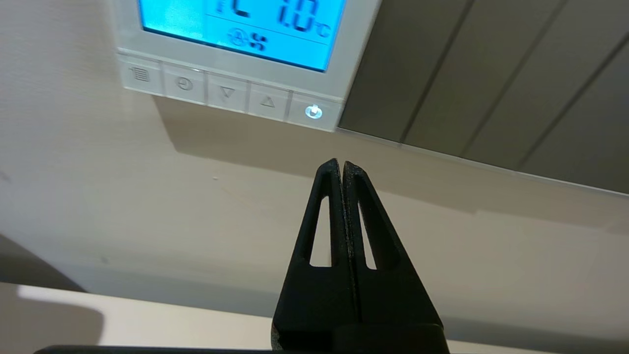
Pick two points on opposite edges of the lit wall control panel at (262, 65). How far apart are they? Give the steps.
True size ≈ 8.7 cm
Opposite edges: (119, 65), (357, 65)
Size in pixels = 357 - 119 = 238 px
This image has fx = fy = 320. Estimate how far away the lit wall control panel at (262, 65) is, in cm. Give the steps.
Depth = focal length * true size / size in pixels = 320 * 8.7 / 238 = 11.7 cm
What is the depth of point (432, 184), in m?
0.177
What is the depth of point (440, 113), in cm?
12.8
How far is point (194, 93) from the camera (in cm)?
12.2
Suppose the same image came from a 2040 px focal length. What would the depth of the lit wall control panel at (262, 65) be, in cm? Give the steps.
Depth = focal length * true size / size in pixels = 2040 * 8.7 / 238 = 74.6 cm
